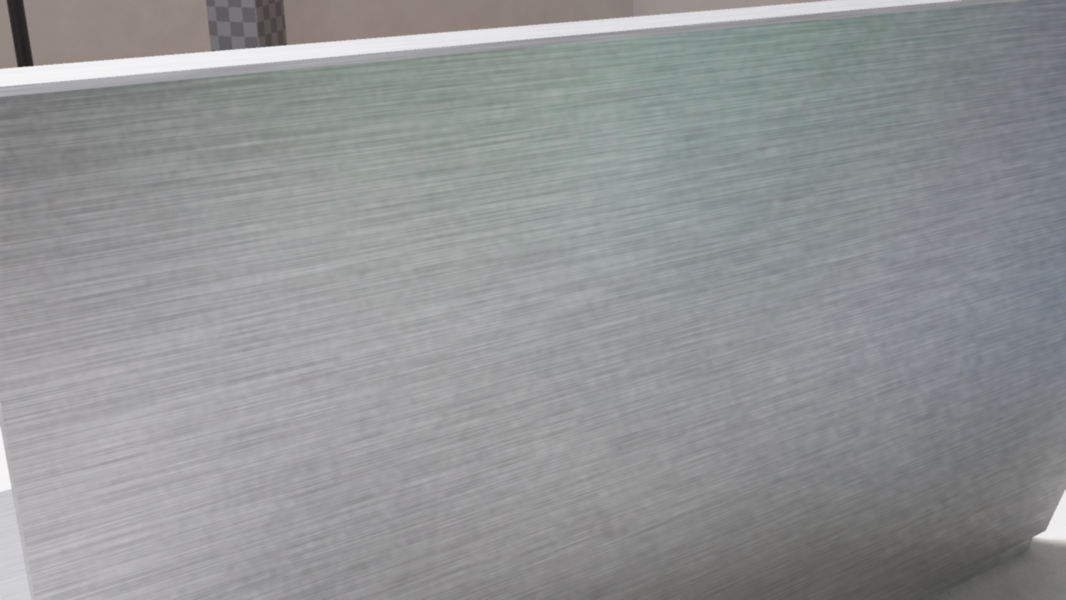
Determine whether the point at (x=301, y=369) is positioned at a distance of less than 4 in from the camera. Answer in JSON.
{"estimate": false}
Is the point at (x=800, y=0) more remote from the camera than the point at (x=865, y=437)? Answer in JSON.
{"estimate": true}
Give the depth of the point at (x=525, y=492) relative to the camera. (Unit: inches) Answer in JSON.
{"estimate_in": 9.3}
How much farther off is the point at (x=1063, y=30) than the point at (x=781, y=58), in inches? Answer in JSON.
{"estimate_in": 1.8}
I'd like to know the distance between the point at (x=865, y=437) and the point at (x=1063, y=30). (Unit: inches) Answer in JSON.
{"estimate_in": 4.6}
